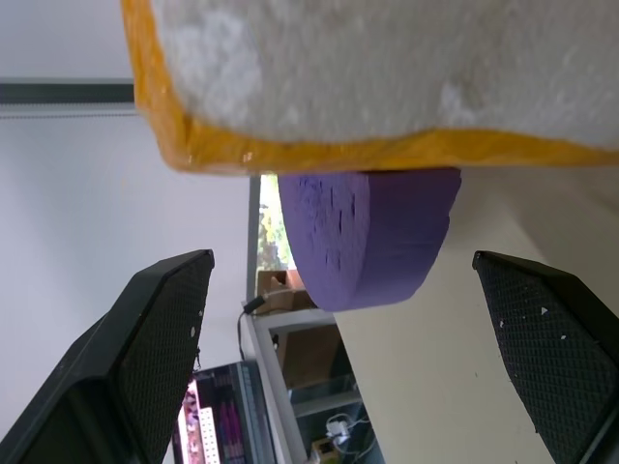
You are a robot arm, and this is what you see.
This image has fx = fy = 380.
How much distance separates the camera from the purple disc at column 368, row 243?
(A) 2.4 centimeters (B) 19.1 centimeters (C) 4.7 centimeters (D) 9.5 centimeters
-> (D)
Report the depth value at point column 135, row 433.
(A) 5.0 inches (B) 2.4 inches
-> (B)
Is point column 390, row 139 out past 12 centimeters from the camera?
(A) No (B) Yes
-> (A)
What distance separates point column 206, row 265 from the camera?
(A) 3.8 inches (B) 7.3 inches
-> (A)
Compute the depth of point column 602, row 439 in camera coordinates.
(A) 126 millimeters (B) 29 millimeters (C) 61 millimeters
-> (C)
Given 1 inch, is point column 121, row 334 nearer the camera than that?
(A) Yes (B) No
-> (B)
